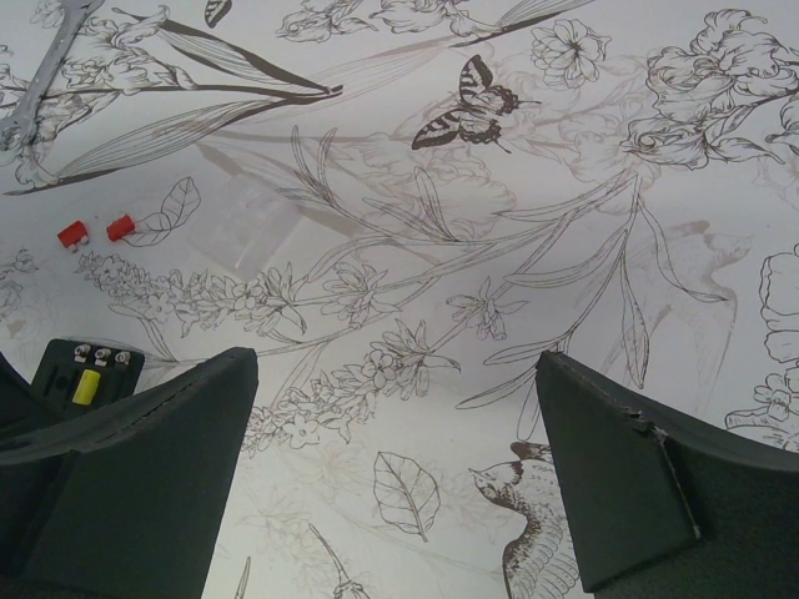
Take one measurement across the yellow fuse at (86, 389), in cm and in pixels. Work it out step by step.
True span ~ 2.0 cm
Edge pixels: (80, 404), (94, 370)
Span in pixels = sqrt((94 - 80)**2 + (404 - 370)**2) = 37 px
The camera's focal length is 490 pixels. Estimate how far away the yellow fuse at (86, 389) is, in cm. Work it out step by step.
Distance = focal length * true span / span in pixels = 490 * 2.0 / 37 = 26.5 cm
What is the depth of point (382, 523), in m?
0.257
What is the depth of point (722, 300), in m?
0.271
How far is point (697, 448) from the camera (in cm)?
7.6
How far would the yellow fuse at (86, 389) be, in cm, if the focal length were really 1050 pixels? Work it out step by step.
Distance = focal length * true span / span in pixels = 1050 * 2.0 / 37 = 56.8 cm
